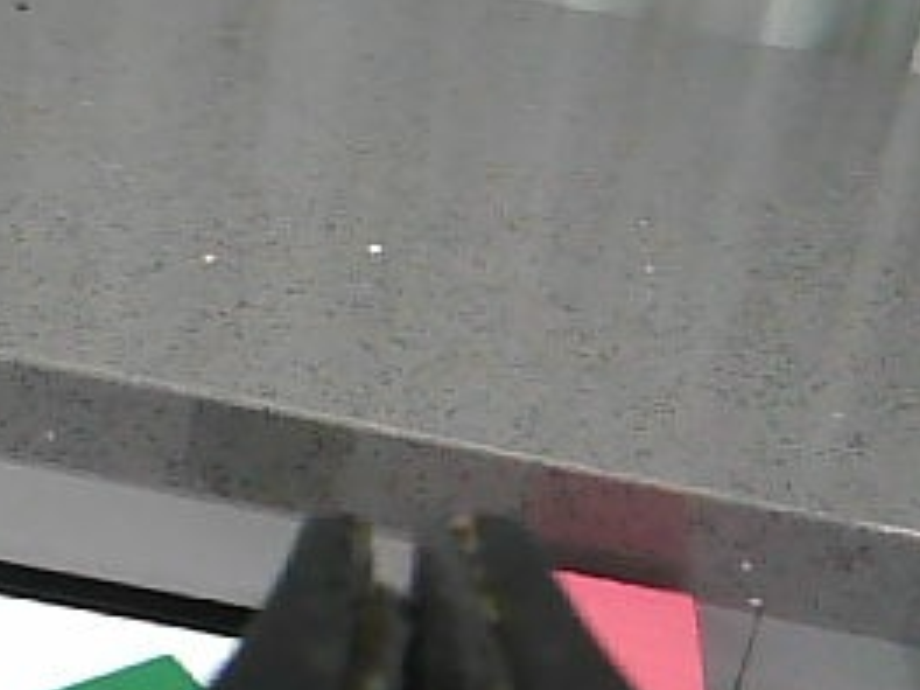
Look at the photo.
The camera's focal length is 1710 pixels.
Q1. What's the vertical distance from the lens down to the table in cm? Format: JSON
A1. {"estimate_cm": 37.7}

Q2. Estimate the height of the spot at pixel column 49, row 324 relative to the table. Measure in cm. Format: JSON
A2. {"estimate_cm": 9.3}

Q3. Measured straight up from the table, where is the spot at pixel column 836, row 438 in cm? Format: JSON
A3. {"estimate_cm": 9.3}

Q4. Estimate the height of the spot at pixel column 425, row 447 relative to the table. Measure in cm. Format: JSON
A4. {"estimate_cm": 8.9}

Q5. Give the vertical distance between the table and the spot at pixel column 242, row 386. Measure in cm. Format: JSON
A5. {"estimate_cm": 9.3}

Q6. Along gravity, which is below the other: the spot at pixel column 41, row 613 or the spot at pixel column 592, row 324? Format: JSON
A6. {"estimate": "spot at pixel column 41, row 613"}

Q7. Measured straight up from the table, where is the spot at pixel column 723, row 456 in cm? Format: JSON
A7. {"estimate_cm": 9.2}

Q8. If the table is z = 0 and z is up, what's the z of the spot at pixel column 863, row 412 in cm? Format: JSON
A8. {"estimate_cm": 9.2}

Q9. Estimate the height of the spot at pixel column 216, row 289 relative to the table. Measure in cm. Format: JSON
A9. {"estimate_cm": 9.3}

